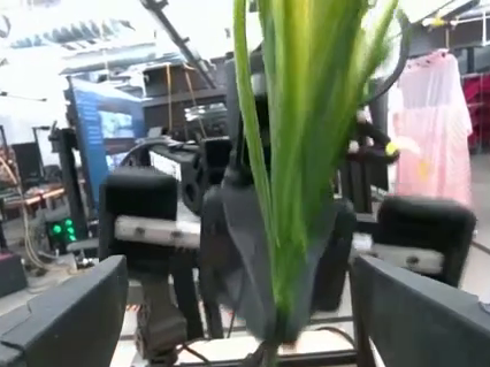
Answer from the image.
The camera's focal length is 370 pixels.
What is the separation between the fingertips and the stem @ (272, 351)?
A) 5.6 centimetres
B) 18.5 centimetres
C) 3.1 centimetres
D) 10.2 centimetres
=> C) 3.1 centimetres
